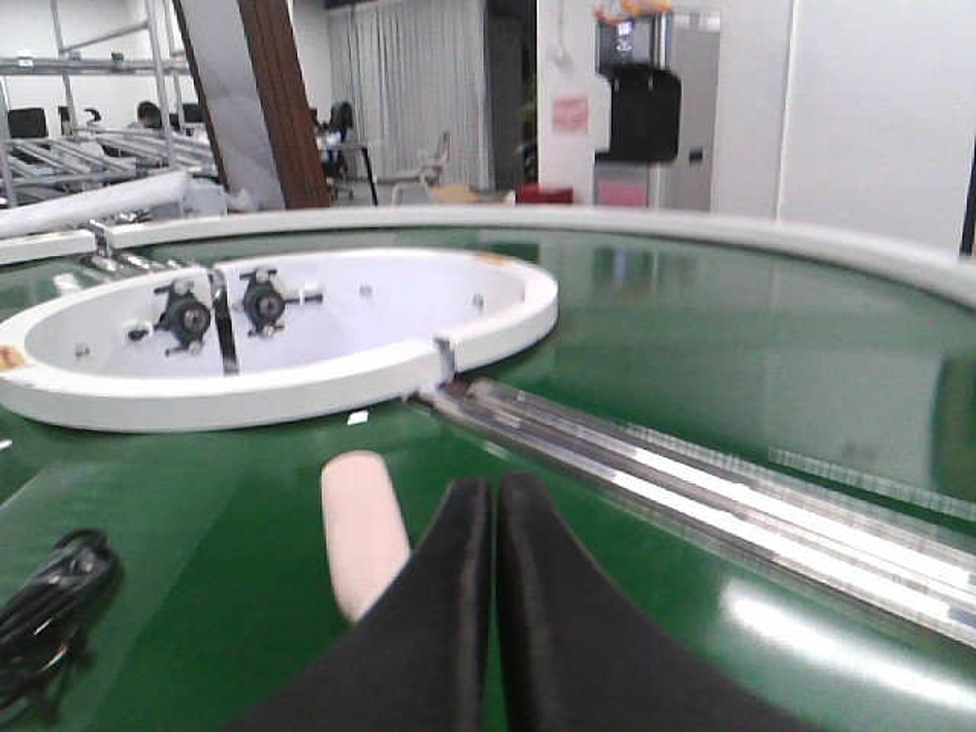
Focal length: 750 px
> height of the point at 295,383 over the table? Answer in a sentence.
It's 1.4 in up.
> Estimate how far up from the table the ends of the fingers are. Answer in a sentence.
The drop is 7.5 in.
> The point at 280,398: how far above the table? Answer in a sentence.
It's 1.0 in up.
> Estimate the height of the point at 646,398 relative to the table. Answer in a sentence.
Its height is 0.0 in.
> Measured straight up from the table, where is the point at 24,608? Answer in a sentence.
It's 0.8 in up.
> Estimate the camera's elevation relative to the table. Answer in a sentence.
The camera is at 10.1 in.
